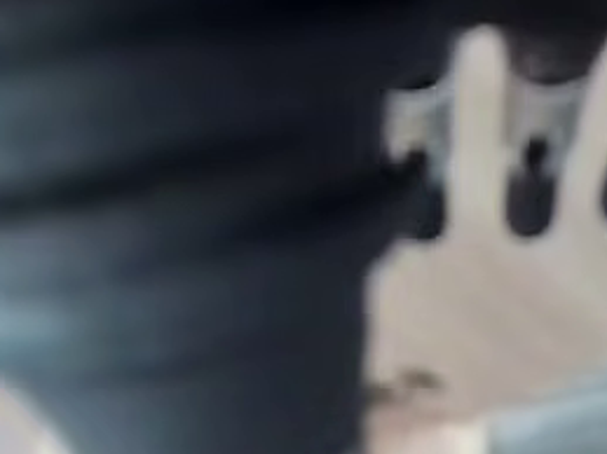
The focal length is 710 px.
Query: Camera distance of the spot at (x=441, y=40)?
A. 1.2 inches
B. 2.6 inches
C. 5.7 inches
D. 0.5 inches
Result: B
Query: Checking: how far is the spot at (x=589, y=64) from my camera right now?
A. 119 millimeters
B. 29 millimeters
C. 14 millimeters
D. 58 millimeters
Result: A
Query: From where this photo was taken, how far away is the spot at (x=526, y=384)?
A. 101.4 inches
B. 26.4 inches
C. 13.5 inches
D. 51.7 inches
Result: B
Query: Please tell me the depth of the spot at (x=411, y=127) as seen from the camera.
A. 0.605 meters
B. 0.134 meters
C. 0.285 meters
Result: B
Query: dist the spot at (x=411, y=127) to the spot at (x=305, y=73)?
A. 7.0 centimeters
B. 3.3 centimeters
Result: A
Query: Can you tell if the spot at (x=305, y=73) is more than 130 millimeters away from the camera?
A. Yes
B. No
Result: B
